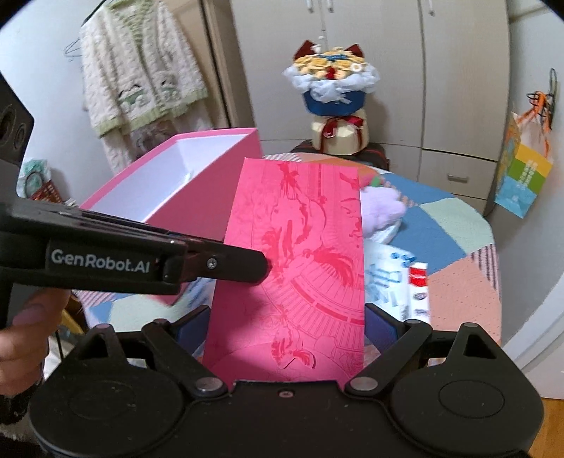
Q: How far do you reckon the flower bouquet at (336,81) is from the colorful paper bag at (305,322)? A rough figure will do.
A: Approx. 71 cm
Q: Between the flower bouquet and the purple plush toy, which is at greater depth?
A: The flower bouquet
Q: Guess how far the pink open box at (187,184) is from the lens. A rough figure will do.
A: Approx. 29 cm
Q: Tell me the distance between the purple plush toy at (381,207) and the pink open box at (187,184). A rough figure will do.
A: Approx. 24 cm
